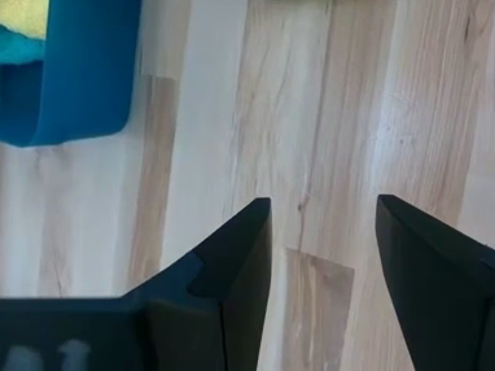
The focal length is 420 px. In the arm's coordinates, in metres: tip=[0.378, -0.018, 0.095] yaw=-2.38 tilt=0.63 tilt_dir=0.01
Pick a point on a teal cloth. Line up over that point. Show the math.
Teal cloth: at (0, 44)
Going straight down, the gripper lands at: (406, 194)
Error right in the image: about -0.300 m
Error up in the image: about 0.109 m
Image right, in the arm's axes = (cos(yaw), sin(yaw)) = (cos(-2.38), sin(-2.38)) = (-0.724, -0.690)
Image up, in the arm's axes = (-sin(yaw), cos(yaw)) = (0.690, -0.724)
Move = error right * image right + error up * image up = -0.300 * (-0.724, -0.690) + 0.109 * (0.690, -0.724) = (0.292, 0.128) m
Goal = tip + move = (0.378, -0.018) + (0.292, 0.128) = (0.670, 0.110) m
Length of the move = sqrt(0.292^2 + 0.128^2) = 0.319 m
Lined up already (within 0.02 m)? 0.319 >= 0.02, so no
